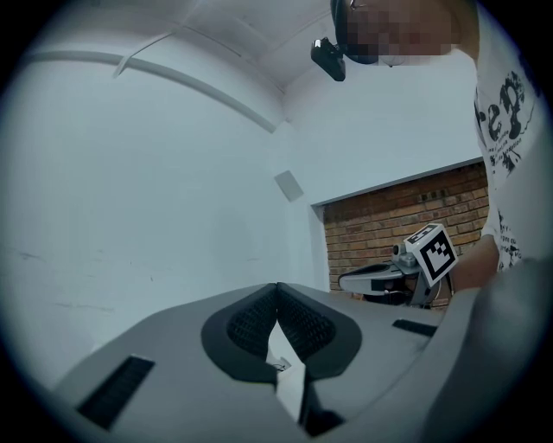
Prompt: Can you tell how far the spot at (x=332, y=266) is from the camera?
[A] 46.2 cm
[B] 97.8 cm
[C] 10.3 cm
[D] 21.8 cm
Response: [B] 97.8 cm

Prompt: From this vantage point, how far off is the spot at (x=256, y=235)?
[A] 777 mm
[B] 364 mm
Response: [A] 777 mm

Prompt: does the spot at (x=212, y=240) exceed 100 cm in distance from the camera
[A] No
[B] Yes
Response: [A] No

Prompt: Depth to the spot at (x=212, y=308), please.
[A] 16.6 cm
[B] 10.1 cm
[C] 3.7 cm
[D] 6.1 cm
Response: [D] 6.1 cm

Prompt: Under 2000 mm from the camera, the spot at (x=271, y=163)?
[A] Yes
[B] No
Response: [A] Yes

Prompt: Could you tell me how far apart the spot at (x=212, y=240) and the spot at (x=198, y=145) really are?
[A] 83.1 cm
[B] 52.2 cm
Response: [B] 52.2 cm

